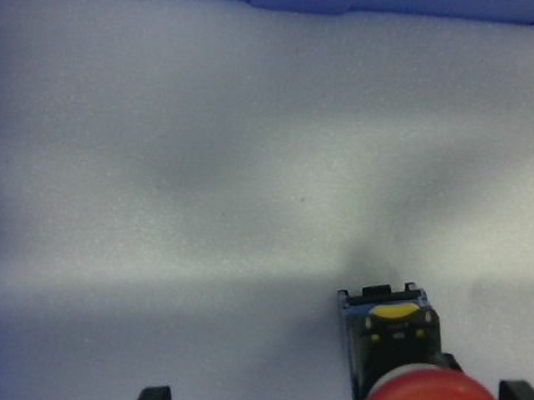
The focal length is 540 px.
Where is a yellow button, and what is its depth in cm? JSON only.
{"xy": [403, 309], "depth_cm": 18.3}
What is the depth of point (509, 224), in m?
0.212
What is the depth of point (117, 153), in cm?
18.9
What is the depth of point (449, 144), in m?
0.205
